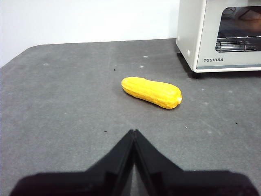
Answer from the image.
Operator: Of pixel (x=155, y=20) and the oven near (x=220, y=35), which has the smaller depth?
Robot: oven near (x=220, y=35)
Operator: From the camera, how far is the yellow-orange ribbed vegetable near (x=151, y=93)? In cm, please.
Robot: 34.3
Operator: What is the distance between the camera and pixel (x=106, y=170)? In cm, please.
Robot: 7.9
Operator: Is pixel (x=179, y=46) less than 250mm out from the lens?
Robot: nope
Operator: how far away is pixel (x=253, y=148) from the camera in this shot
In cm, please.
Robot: 26.5
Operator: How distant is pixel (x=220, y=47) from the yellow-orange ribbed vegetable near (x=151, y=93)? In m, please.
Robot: 0.181
